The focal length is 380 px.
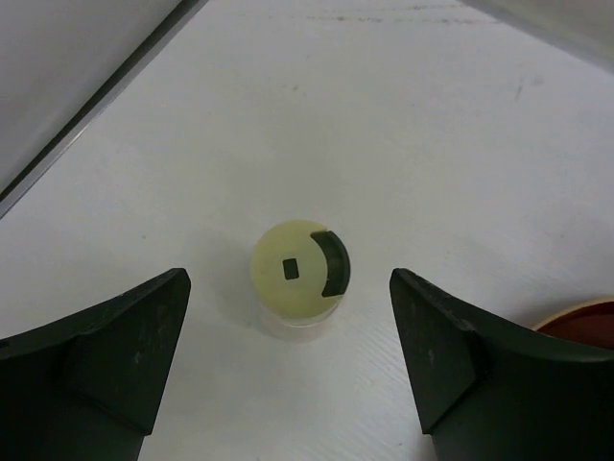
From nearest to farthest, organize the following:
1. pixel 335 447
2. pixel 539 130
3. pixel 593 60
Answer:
pixel 335 447 < pixel 539 130 < pixel 593 60

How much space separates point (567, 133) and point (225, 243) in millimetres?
305

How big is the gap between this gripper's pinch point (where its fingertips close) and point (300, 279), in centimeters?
2.2

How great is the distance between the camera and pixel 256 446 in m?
0.246

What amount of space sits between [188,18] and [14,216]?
0.232 meters

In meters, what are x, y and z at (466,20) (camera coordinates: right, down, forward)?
(0.160, -0.206, 0.354)

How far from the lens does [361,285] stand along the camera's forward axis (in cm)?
27.8

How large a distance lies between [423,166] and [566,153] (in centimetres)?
12.5

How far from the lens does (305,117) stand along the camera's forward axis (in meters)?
0.320

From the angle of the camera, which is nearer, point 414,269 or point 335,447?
point 335,447

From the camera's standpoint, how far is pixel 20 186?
11.82 inches

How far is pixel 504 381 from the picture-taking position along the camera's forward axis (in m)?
0.067

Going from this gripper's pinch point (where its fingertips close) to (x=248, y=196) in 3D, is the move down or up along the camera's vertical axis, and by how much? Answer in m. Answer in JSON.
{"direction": "up", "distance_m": 0.048}

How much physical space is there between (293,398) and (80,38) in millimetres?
358

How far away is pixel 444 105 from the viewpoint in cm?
32.6

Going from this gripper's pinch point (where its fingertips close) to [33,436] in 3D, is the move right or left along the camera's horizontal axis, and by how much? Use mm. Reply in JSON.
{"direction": "left", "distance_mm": 44}

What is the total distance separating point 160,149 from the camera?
1.013 feet

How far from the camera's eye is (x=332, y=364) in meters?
0.262

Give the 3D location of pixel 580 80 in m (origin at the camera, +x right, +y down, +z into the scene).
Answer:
(0.255, -0.141, 0.336)

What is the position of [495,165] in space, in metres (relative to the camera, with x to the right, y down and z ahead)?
(0.163, -0.058, 0.309)

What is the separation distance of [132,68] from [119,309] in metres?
0.310

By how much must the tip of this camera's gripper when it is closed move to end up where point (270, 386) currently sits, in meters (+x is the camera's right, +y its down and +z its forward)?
(-0.016, 0.087, 0.107)

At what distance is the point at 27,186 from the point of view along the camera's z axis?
11.79 inches

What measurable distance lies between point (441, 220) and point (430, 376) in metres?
0.209

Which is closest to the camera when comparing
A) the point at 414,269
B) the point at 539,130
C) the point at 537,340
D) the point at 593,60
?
the point at 537,340

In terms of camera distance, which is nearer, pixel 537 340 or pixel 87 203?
pixel 537 340
